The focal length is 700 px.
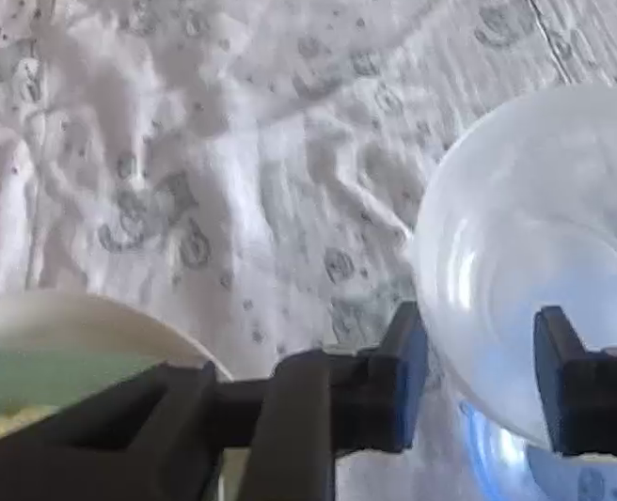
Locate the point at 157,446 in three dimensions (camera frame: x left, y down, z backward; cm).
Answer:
(1.9, 2.3, -8.1)

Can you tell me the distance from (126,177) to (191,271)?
57mm

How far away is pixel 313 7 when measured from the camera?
1.155 feet

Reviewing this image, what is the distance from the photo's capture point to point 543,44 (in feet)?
1.106

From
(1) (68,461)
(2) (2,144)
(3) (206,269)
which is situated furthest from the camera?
(2) (2,144)

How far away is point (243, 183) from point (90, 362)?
101mm

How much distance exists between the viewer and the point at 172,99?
0.325 metres

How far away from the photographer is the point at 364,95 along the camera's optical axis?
0.320m

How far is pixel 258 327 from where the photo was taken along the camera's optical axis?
0.267 meters

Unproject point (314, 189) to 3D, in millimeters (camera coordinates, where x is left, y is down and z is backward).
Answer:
(-3, -26, -298)

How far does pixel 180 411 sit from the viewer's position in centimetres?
9.0

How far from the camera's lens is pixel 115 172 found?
12.15 inches

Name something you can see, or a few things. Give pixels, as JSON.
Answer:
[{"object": "clear plastic bowl", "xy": [595, 236]}]

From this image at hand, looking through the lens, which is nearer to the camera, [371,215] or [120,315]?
[120,315]

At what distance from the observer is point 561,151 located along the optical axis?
156 millimetres

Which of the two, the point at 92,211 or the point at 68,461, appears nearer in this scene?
the point at 68,461

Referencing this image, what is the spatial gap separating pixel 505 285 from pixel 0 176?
25.2cm

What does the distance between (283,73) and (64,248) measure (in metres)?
0.133
